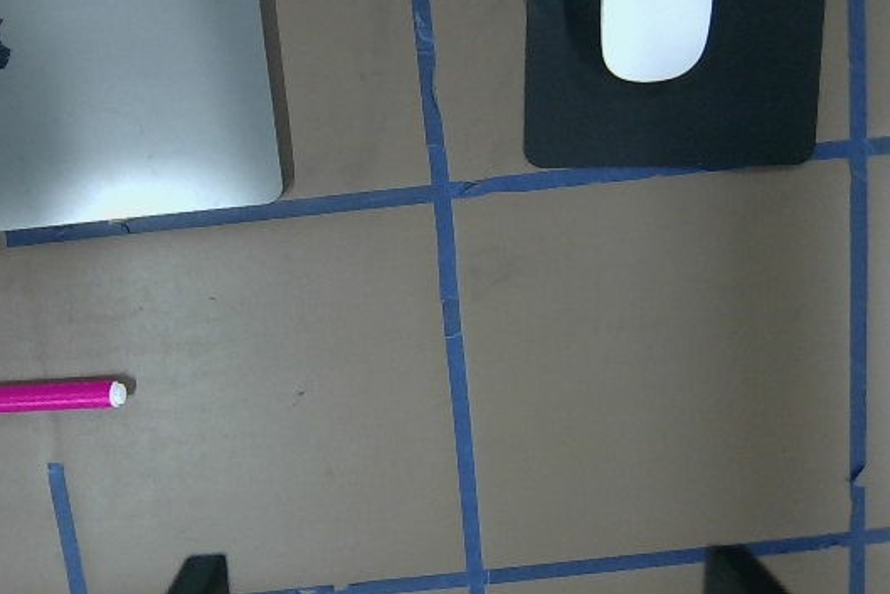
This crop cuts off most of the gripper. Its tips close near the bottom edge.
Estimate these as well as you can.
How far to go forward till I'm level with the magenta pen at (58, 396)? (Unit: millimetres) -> approximately 287 millimetres
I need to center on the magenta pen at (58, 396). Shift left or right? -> left
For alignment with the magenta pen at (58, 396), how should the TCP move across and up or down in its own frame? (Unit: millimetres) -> 213 millimetres to the left; 32 millimetres down
